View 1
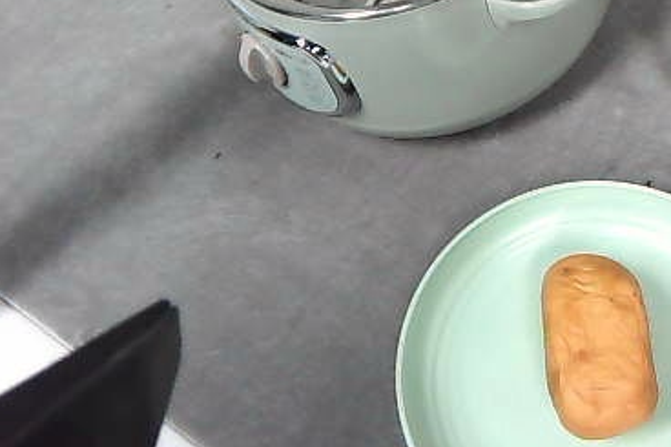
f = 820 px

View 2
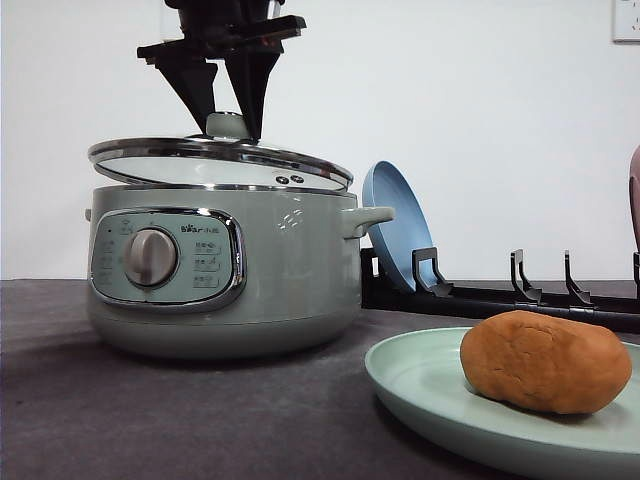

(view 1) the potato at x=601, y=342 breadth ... 5.0 cm
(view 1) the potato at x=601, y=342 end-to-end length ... 8.9 cm
